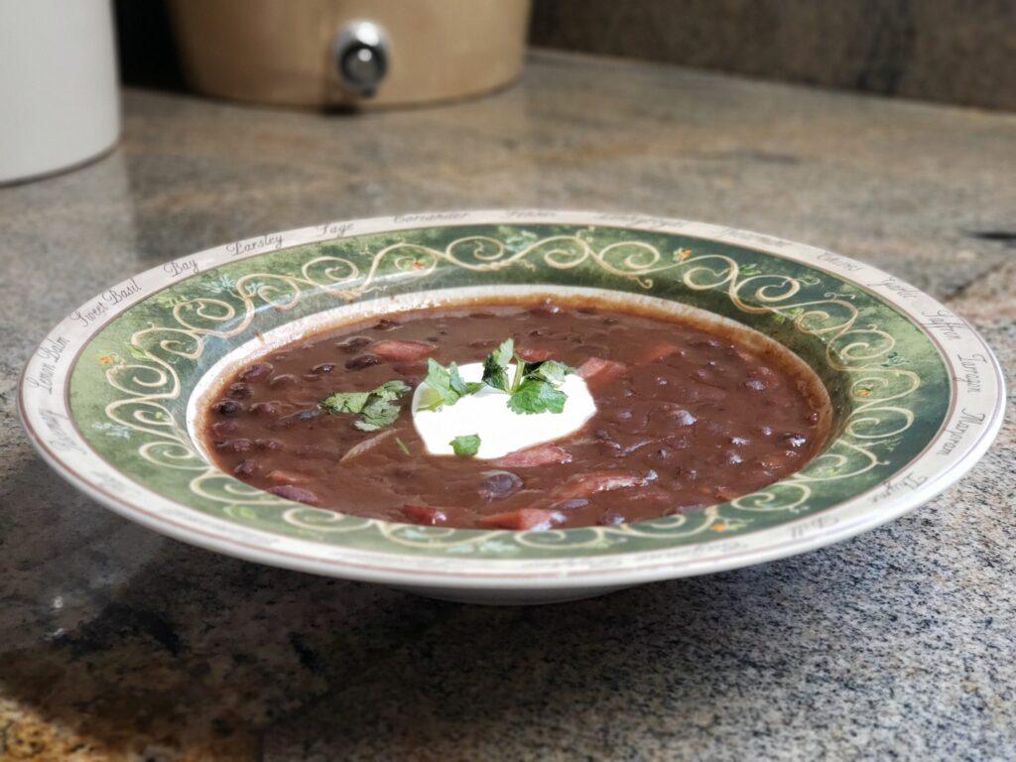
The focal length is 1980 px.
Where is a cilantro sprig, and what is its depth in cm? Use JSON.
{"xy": [501, 377], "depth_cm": 52.3}
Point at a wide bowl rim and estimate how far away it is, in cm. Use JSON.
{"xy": [558, 579], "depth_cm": 42.3}
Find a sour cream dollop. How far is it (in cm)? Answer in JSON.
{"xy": [498, 418], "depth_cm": 51.3}
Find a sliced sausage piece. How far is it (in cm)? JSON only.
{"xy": [598, 483], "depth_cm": 48.2}
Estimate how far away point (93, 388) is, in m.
0.502
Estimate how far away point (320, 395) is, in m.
0.539
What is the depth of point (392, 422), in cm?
51.6
